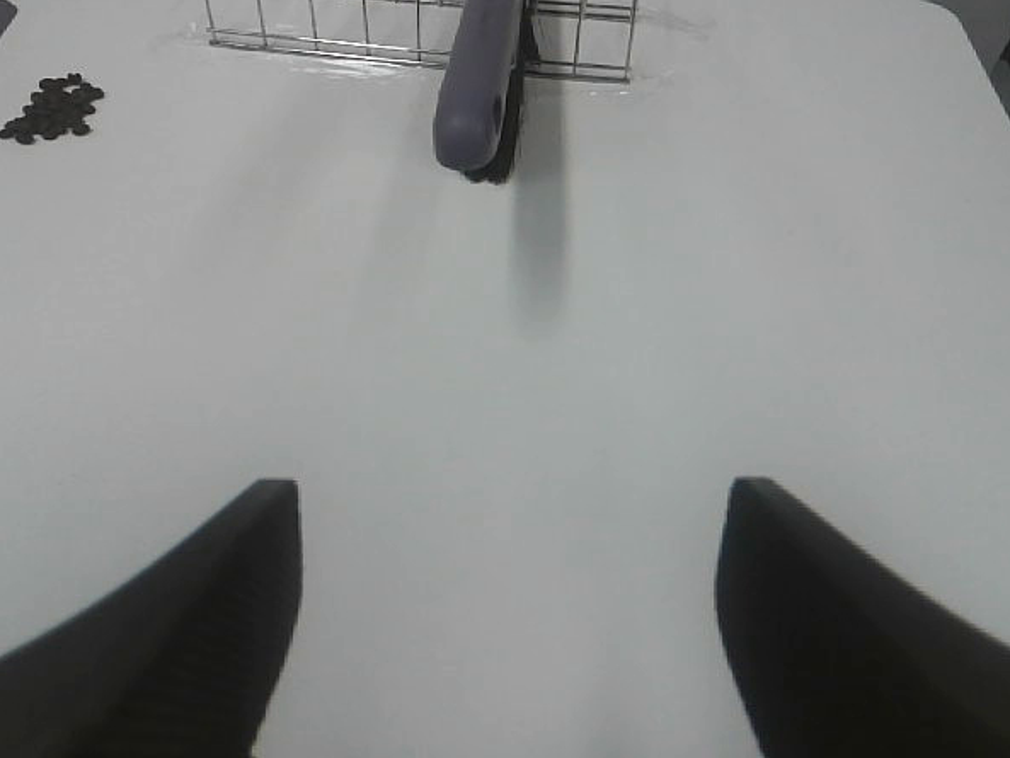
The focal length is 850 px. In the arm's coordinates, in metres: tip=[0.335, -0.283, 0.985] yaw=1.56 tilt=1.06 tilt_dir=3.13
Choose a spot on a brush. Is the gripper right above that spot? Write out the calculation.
Brush: pixel (486, 60)
Spot straight below the gripper: below the picture
Gap right in the picture ~ -0.005 m
Gap up in the picture ~ 0.269 m
Picture right, in the arm's axes = (cos(yaw), sin(yaw)) = (cos(1.56), sin(1.56)) = (0.011, 1.000)
Picture up, in the arm's axes = (-sin(yaw), cos(yaw)) = (-1.000, 0.011)
Move = gap right * picture right + gap up * picture up = -0.005 * (0.011, 1.000) + 0.269 * (-1.000, 0.011) = (-0.269, -0.002) m
Target = tip + move = (0.335, -0.283) + (-0.269, -0.002) = (0.066, -0.285) m
Length of the move = sqrt((-0.269)**2 + (-0.002)**2) = 0.269 m
Lined up (within 0.02 m)? 0.269 >= 0.02, so no
